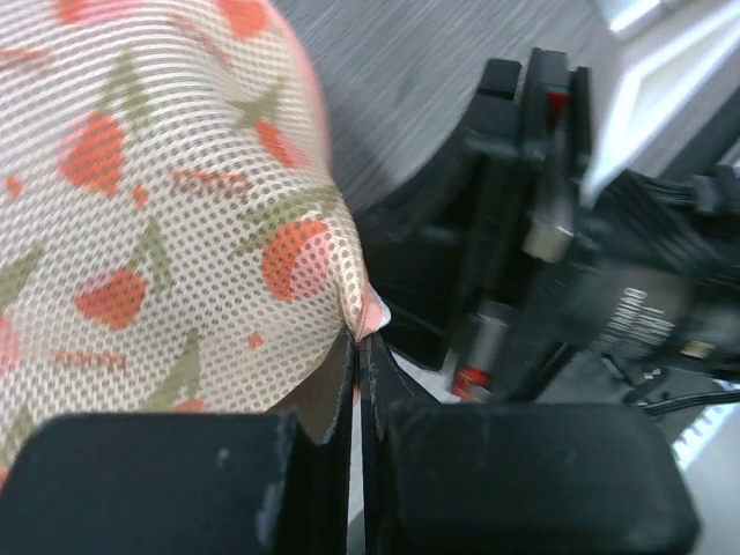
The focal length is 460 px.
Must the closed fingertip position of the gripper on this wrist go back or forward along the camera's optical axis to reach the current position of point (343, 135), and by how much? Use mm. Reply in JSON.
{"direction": "forward", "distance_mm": 85}

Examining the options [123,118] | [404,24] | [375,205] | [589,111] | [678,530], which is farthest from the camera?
[404,24]

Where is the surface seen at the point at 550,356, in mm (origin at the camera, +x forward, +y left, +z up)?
(293, -116, -50)

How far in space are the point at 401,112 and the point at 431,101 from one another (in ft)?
0.06

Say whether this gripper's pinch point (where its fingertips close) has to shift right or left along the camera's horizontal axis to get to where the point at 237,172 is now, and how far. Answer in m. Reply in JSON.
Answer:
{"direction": "left", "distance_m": 0.036}

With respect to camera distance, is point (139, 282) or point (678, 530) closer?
point (678, 530)

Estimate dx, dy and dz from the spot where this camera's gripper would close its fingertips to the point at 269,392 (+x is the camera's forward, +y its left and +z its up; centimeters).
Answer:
(0.6, 3.1, -2.0)

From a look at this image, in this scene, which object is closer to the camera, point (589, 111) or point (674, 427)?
point (589, 111)

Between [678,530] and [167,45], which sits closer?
[678,530]

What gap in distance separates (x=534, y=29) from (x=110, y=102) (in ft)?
0.74

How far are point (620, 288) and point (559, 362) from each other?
0.18 meters

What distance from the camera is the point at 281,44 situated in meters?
0.15

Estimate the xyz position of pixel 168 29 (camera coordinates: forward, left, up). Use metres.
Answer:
(0.139, 0.063, 0.077)

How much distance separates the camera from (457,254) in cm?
13.6

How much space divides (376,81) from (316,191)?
0.412 feet

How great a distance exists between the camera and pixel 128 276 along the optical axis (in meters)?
0.15

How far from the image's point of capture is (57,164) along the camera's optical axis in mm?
140

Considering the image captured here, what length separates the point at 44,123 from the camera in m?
0.14

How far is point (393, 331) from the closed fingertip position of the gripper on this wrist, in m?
0.03

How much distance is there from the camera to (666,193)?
12.5cm

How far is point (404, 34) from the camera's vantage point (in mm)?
236

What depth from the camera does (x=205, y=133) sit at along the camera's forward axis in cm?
13.5

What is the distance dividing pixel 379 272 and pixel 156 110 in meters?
0.09

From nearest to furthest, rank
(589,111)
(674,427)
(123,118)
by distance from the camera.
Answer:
(589,111) < (123,118) < (674,427)

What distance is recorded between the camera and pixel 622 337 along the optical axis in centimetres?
12.9

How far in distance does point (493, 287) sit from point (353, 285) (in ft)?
0.13

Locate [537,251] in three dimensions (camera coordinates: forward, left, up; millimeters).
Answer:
(100, -37, 6)
